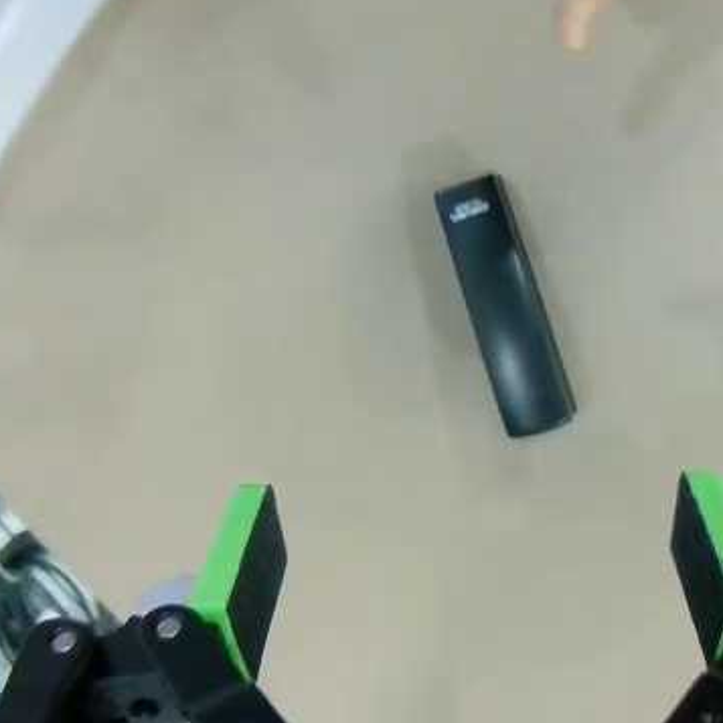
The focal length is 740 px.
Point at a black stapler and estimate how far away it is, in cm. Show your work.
Pixel: (503, 306)
Endpoints: (466, 182), (544, 429)
Apparent size = √((544 − 466)² + (429 − 182)²) = 259 px
True size ≈ 10.8 cm
Depth = focal length × true size ÷ apparent size = 740 × 10.8 ÷ 259 = 30.9 cm
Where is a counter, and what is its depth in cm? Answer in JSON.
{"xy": [223, 310], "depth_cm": 36.2}
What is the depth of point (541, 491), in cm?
35.3
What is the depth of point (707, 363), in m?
0.341
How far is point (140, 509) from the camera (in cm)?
37.5
